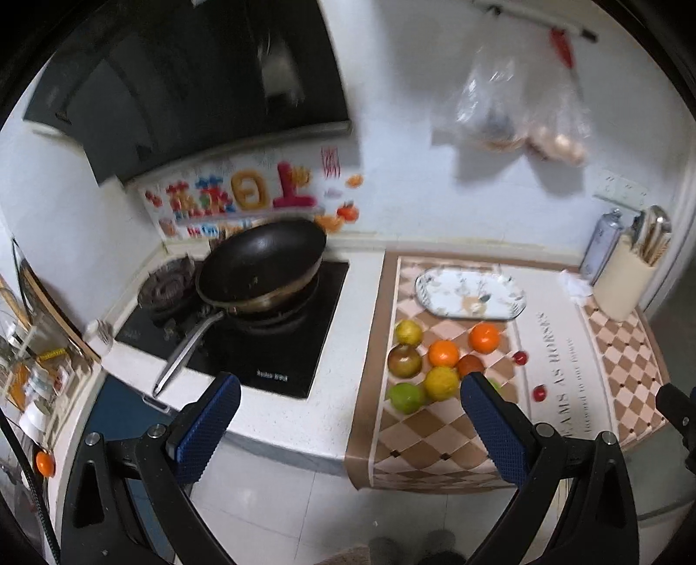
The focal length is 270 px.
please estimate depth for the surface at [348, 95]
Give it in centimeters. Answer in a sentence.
Relative to the camera, the surface at [348, 95] sits at a depth of 44.5 centimeters.

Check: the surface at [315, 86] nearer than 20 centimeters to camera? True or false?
false

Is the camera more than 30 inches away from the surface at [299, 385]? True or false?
false

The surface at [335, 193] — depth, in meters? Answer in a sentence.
The depth of the surface at [335, 193] is 0.642 meters.

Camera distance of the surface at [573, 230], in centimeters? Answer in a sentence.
The surface at [573, 230] appears at a camera distance of 56.3 centimeters.

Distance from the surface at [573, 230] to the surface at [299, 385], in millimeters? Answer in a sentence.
A string stretched from the surface at [299, 385] to the surface at [573, 230] would measure 843 millimeters.

